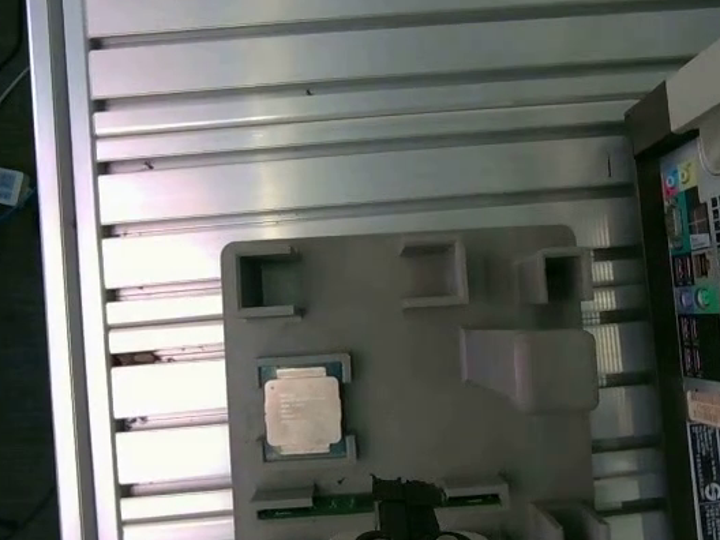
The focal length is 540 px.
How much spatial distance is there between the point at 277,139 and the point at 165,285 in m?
0.114

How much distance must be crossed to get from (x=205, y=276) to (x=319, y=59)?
0.154 metres

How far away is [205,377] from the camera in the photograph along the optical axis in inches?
12.95

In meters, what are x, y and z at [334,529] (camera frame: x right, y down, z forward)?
(-0.015, 0.151, 0.306)

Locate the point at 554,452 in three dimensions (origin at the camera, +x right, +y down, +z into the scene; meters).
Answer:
(0.118, 0.111, 0.320)

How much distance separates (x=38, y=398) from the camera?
1.138 m

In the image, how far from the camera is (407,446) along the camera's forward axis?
1.050 feet

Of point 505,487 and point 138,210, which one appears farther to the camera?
point 138,210

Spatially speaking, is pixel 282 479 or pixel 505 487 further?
pixel 282 479

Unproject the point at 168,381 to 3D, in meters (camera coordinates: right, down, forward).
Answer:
(-0.117, 0.068, 0.329)

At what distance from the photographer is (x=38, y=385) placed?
1.140 meters

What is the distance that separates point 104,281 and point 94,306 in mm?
16

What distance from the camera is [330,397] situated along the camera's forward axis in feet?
1.008

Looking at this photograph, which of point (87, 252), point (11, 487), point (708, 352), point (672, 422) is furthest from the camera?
point (11, 487)

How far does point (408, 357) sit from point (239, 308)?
10.5cm

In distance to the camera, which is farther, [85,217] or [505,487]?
[85,217]

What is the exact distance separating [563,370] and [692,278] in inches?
6.50

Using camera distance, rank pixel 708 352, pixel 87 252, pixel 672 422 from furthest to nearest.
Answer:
pixel 87 252 → pixel 672 422 → pixel 708 352

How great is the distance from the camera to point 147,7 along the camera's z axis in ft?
1.153

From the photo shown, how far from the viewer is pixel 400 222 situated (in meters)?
0.339

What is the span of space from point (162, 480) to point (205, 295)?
0.116 meters

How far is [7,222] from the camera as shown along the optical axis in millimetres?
1163

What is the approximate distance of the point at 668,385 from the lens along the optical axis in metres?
0.313
